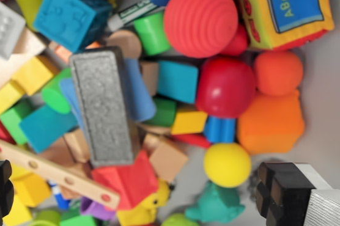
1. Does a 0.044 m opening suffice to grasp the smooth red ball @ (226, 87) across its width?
Nope.
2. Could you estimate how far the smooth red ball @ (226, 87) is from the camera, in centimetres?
36 cm.
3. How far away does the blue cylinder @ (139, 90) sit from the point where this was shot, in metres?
0.34 m.
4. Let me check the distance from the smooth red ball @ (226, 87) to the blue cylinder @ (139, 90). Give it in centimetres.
10 cm.
